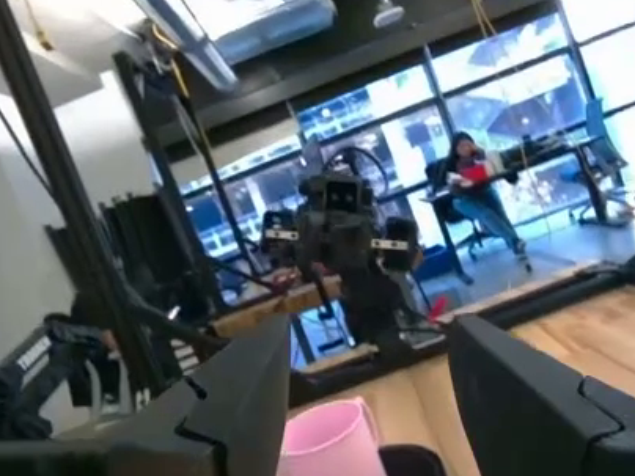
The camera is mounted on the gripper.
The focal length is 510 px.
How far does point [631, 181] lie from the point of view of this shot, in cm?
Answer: Maybe 430.3 centimeters.
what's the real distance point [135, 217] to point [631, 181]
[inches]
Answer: I get 158.1 inches.
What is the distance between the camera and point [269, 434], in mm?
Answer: Roughly 82 millimeters from the viewpoint.
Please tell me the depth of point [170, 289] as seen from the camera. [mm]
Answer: About 2371 millimeters from the camera.
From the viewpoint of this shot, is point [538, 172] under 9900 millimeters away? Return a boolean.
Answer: true
